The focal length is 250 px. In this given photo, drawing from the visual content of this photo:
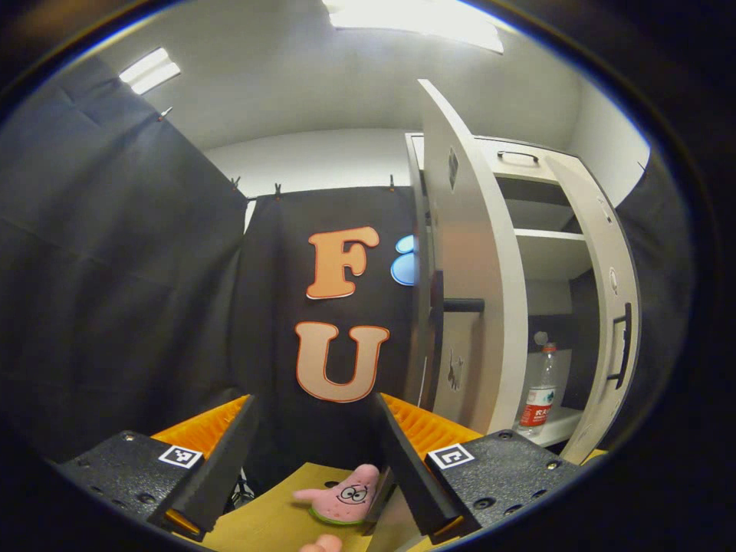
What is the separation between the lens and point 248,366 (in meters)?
0.784

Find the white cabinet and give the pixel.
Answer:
[550, 253]

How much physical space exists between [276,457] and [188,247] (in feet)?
3.392

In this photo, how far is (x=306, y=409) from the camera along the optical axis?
2.602ft

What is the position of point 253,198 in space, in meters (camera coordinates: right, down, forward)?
(-0.526, -0.428, 1.014)

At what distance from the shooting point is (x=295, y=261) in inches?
36.46

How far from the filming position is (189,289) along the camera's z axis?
23.71 inches

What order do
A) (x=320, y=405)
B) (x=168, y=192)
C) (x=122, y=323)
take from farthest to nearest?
(x=320, y=405)
(x=168, y=192)
(x=122, y=323)

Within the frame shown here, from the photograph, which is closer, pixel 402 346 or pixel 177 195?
pixel 177 195

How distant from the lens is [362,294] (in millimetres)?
881

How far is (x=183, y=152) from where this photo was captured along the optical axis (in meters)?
0.523

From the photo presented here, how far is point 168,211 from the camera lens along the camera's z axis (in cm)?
50.1

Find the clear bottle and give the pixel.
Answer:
[539, 391]

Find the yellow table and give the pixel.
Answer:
(267,521)

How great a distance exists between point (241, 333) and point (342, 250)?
53.1 cm

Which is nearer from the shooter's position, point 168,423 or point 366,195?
point 168,423

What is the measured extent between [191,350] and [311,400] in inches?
19.24

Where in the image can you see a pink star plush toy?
(343,494)

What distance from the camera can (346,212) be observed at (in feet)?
3.150

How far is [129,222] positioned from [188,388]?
23.18 inches

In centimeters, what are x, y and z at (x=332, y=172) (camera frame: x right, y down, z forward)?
(-21.1, -80.0, 151.2)
